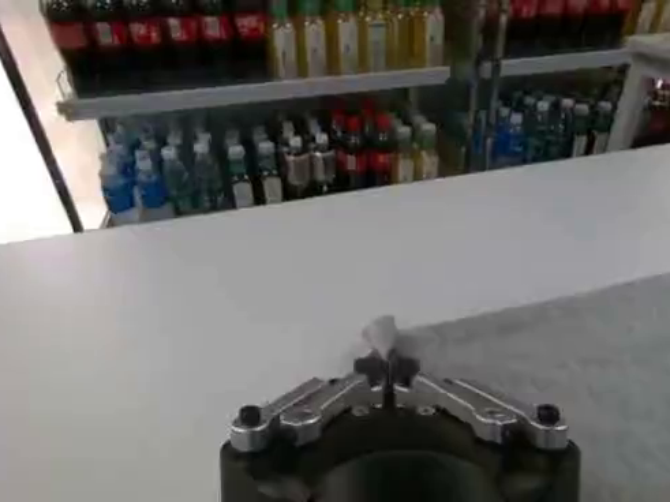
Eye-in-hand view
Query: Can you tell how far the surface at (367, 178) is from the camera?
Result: 1.233 m or so.
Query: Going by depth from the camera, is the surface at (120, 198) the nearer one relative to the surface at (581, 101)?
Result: Yep.
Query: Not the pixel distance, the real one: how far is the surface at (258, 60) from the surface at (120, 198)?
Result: Best guess: 0.464 m.
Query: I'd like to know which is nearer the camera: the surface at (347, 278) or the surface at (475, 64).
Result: That would be the surface at (347, 278).
